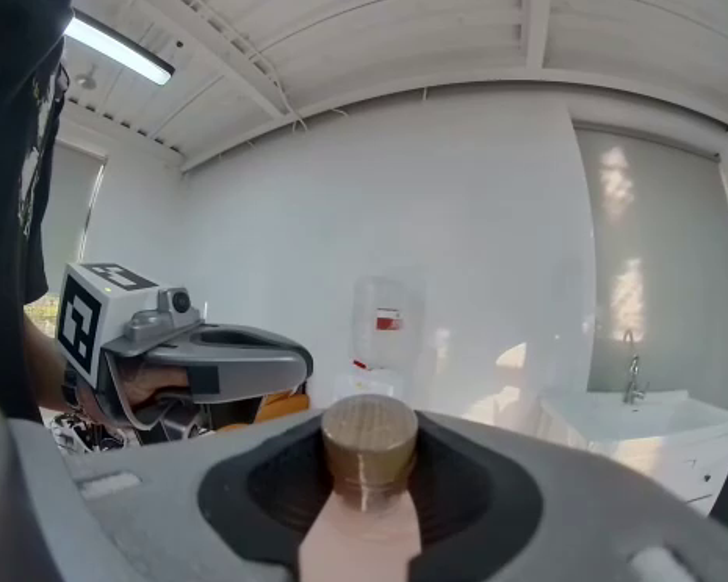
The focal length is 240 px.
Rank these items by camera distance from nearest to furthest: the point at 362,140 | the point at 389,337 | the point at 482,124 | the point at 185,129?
the point at 389,337 < the point at 482,124 < the point at 362,140 < the point at 185,129

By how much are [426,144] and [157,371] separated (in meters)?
1.748

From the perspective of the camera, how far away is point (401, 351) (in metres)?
1.232

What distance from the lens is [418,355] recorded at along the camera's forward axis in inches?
51.65

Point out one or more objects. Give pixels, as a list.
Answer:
- small container [370,448]

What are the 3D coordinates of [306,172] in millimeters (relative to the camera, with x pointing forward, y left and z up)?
(1790, 476, 969)

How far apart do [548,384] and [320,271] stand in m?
1.562

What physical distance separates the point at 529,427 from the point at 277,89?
3.047 meters

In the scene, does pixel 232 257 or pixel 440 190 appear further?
pixel 232 257

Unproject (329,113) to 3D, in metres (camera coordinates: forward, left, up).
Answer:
(1.783, 0.308, 1.566)

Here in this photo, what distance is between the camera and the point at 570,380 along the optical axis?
3.173ft

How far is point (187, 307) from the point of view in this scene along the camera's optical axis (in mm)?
174

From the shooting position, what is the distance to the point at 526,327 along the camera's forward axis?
1099 millimetres

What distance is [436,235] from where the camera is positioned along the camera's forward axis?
52.67 inches

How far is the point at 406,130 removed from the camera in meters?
1.479

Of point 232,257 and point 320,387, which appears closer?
point 320,387

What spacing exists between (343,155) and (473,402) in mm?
1896

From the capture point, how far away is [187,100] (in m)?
1.590
